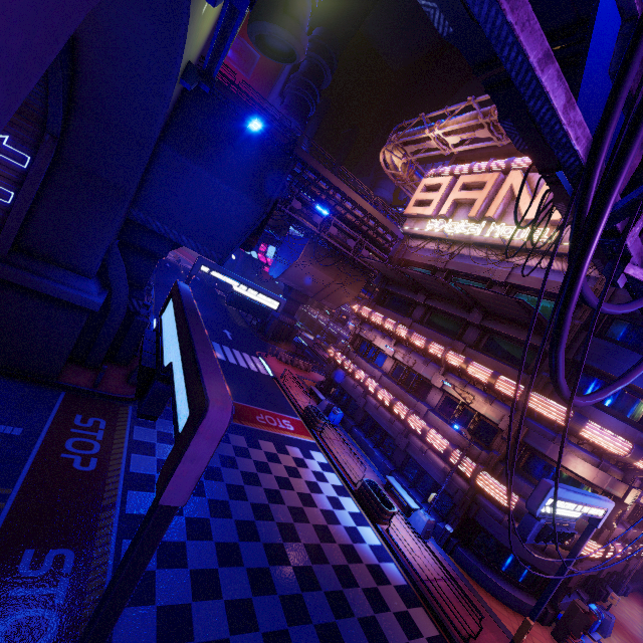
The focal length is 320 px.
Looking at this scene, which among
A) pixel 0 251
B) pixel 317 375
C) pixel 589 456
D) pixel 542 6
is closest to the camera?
pixel 542 6

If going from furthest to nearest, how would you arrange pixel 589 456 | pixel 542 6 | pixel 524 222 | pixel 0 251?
pixel 524 222 > pixel 589 456 > pixel 0 251 > pixel 542 6

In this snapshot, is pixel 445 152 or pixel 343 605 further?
pixel 445 152

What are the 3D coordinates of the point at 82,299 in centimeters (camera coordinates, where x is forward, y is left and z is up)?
(1276, 947, 86)

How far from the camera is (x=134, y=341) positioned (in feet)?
56.6

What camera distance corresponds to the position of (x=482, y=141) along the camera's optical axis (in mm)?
28703

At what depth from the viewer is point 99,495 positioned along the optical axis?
994 cm

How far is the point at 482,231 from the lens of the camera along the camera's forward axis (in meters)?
21.4

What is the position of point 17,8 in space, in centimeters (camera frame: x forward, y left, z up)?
(154, 146, 150)

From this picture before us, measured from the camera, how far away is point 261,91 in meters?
66.7

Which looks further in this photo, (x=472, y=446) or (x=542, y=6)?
(x=472, y=446)

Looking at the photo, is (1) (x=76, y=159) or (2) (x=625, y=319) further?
(2) (x=625, y=319)

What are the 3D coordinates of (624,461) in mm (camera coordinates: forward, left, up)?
(14297, -13470, -6233)

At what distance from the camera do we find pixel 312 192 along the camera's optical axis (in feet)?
108

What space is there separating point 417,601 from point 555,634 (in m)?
7.82

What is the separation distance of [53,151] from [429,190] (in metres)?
25.1

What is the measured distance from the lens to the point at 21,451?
392 inches

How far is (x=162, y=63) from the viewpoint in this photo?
27.9ft

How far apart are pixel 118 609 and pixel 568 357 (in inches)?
745

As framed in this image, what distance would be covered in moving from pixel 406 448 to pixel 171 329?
1906cm

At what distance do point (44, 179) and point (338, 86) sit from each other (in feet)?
283

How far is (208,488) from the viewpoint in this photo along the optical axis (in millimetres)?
12531

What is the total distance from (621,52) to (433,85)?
3490 inches
